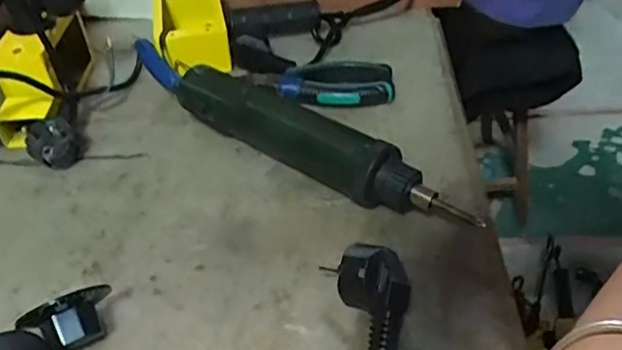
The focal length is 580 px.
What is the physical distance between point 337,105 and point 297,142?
0.078 meters

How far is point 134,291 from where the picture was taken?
1.126 feet

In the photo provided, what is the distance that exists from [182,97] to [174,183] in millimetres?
70

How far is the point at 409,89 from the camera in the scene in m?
0.470

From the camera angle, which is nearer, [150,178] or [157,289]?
[157,289]

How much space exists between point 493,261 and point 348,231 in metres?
0.090

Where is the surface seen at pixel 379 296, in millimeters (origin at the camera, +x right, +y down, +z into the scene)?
(35, 63, 299)

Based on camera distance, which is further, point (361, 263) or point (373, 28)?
point (373, 28)

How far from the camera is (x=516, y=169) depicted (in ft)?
5.243

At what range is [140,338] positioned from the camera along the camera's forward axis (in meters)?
0.320

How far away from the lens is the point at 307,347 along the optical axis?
0.310 metres

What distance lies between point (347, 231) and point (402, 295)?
78 mm

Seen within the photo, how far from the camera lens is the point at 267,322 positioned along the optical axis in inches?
12.74

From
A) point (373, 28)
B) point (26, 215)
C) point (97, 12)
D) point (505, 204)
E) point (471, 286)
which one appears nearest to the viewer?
point (471, 286)

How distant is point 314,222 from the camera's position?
0.374m

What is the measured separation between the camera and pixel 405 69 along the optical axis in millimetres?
481

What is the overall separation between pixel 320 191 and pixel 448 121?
0.402 ft

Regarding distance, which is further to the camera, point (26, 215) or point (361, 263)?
point (26, 215)

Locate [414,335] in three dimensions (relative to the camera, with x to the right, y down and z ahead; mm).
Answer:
(55, 86, 311)

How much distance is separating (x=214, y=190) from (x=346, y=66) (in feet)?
0.520

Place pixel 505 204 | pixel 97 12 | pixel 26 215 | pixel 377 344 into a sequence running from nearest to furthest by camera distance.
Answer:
pixel 377 344 → pixel 26 215 → pixel 97 12 → pixel 505 204

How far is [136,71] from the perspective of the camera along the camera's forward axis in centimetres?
50.6

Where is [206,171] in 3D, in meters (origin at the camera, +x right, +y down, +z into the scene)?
(-0.076, -0.002, 0.420)
